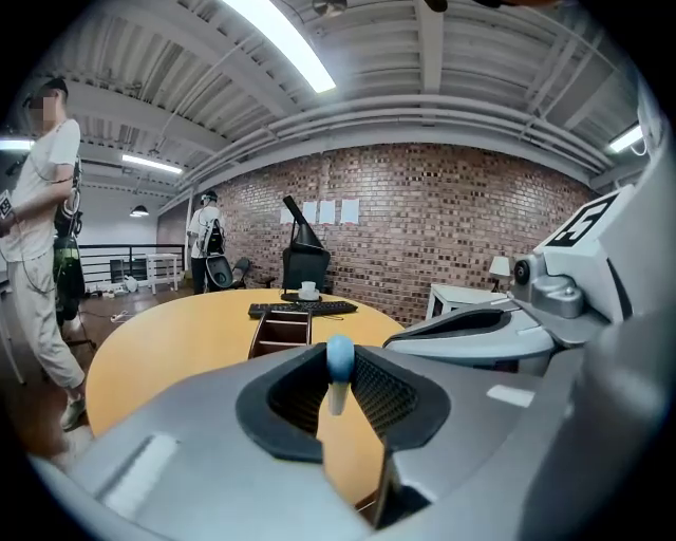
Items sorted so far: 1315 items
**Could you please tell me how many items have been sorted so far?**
So far, 1315 items have been sorted.

**Work out how far the point at (430, 240) is from the camera's viewpoint. I need it in metres.**
1.54

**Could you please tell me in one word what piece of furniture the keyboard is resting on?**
Table

**Can you tell how far the box located at (282, 330) is from the camera? I need it in metres.**
0.31

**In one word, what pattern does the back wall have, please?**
Brick

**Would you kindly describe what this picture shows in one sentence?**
A gripper holds a small blue-topped object near a round wooden table with a keyboard, a cup and a compartmented holder on it, while people stand in a room with a brick wall.

**How far apart, point to point, are the box located at (282, 330) and the point at (449, 256)? I need it in metres.**
1.76

**Let me know the depth of the point located at (338, 366). I need it in metres.**
0.09

